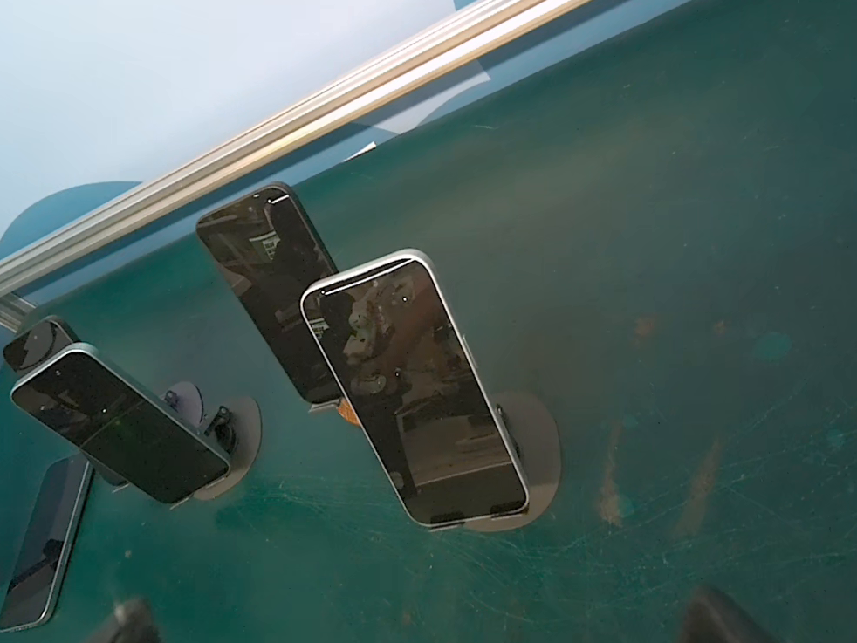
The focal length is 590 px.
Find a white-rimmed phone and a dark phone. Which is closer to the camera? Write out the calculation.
White-rimmed phone: at (81, 400), depth ≈ 39.5 cm
Dark phone: at (261, 240), depth ≈ 35.6 cm
Comparison: 35.6 < 39.5
Answer: dark phone
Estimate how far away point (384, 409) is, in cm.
30.2
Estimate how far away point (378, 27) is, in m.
0.55
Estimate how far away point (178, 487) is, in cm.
45.2
